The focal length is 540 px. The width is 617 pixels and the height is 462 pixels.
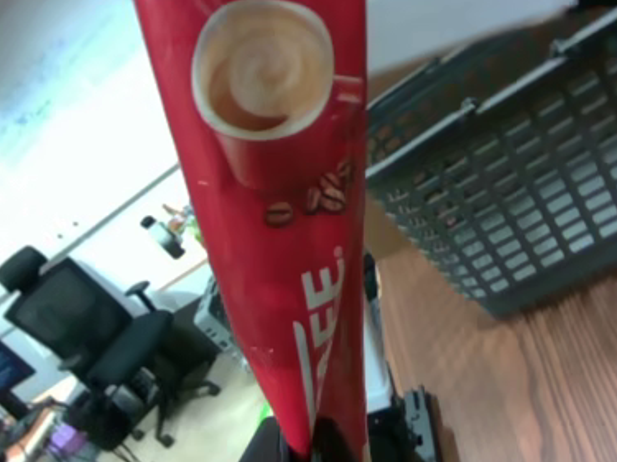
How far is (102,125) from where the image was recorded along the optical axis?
2596 millimetres

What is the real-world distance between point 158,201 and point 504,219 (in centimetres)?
236.2

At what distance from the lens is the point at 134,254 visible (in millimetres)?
2861

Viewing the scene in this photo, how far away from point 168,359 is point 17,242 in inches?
41.32

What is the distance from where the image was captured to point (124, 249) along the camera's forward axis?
285.0 centimetres

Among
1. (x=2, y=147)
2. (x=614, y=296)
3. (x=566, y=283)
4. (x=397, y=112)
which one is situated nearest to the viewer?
(x=614, y=296)

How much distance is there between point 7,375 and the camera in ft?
5.043

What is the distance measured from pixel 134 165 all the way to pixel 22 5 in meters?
0.842

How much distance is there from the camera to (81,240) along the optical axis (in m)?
2.834

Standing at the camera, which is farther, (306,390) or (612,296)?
(612,296)

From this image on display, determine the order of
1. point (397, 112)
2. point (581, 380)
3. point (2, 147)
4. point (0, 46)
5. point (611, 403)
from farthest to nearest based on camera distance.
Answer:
point (2, 147) → point (0, 46) → point (397, 112) → point (581, 380) → point (611, 403)

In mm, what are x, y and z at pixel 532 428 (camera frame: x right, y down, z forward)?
(227, 201, 537)

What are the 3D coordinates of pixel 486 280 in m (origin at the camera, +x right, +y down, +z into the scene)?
(0.219, 0.061, 0.658)

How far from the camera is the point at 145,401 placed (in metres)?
2.774

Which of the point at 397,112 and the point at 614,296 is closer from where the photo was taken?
the point at 614,296

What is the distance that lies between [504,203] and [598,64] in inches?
6.41

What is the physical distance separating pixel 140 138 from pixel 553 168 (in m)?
2.344

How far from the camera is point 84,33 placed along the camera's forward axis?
2429 millimetres

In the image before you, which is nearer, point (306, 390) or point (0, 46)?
point (306, 390)

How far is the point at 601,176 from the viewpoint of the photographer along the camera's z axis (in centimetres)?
58.2

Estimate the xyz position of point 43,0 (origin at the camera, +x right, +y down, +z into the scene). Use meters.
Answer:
(-1.180, -1.025, 2.373)

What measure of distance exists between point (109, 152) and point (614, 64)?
2.498 metres

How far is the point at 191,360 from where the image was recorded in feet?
9.172
